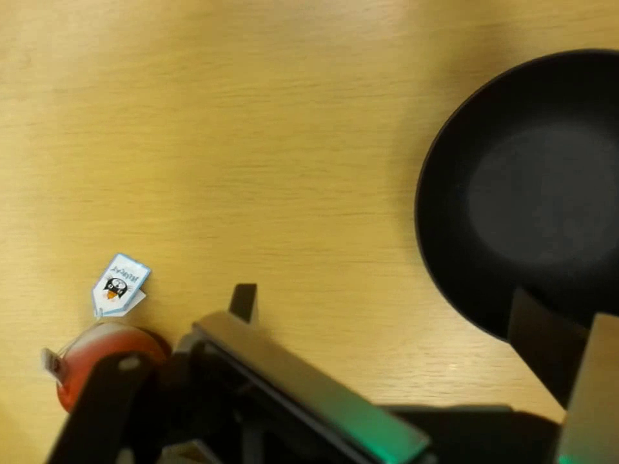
depth of the surface at 296,149
Options: 0.35 m | 0.17 m | 0.72 m | 1.48 m
0.35 m

What's the distance from my viewpoint to the surface at 316,206?
Options: 0.16 m | 0.36 m
0.36 m

depth from camera for the surface at 71,102
Options: 0.38 m | 0.18 m
0.38 m

camera distance: the surface at 263,183 less than the surface at 612,356?
Options: No | Yes
No

how far between the surface at 602,107 and the surface at 612,356
Options: 0.87 m | 0.24 m | 0.57 m | 0.37 m
0.24 m

